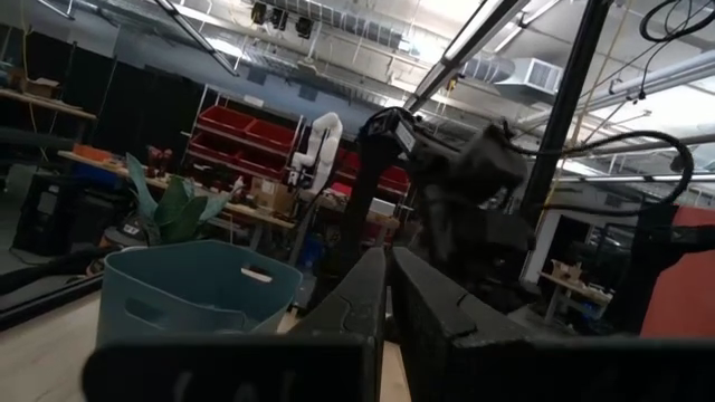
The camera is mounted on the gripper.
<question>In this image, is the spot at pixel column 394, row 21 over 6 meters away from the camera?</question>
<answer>No.</answer>
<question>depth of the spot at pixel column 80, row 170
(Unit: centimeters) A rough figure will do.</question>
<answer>It's roughly 287 centimeters from the lens.</answer>
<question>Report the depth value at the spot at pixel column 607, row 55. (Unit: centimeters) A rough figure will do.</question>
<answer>It's roughly 309 centimeters from the lens.</answer>
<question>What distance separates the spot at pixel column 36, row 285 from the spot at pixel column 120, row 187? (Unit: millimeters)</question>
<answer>My estimate is 979 millimeters.</answer>
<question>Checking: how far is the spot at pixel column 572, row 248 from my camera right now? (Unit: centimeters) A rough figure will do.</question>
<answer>Roughly 460 centimeters.</answer>
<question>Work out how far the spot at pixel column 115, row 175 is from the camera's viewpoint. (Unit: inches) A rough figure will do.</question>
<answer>It's 111 inches away.</answer>
